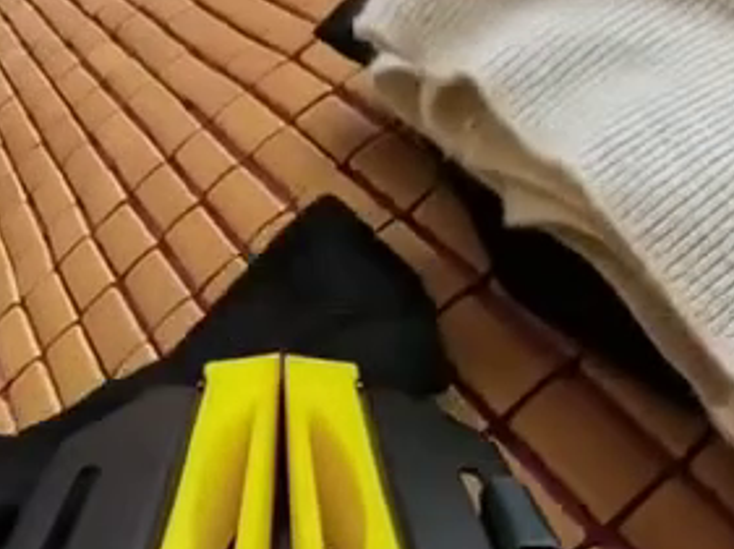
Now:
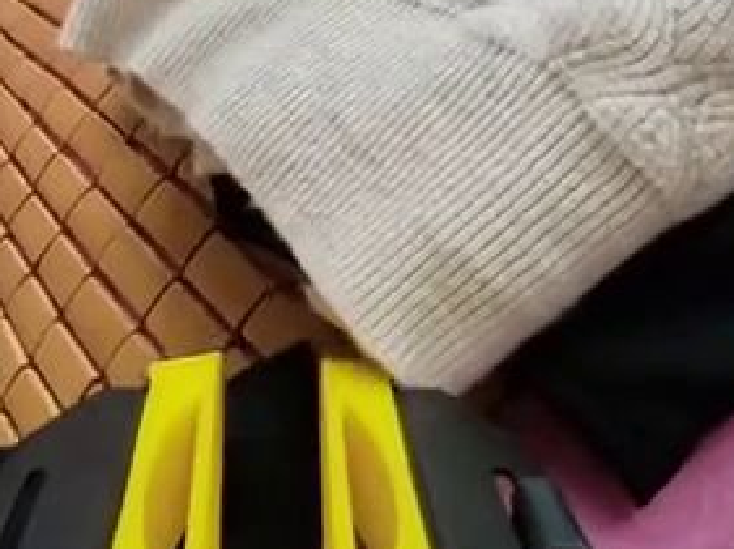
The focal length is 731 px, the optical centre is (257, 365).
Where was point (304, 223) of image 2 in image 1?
[723, 313]
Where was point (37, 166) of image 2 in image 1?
[207, 175]
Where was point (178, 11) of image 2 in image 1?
[525, 21]
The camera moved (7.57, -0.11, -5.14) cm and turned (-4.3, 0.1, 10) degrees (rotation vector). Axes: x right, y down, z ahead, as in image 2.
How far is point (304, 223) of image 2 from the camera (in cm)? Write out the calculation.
Match in image 1: (723, 313)
Lens distortion: too large to triangulate
Depth by eye ≈ 17.4 cm
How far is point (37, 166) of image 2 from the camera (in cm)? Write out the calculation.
Match in image 1: (207, 175)
Lens distortion: too large to triangulate
Depth by eye ≈ 36.8 cm
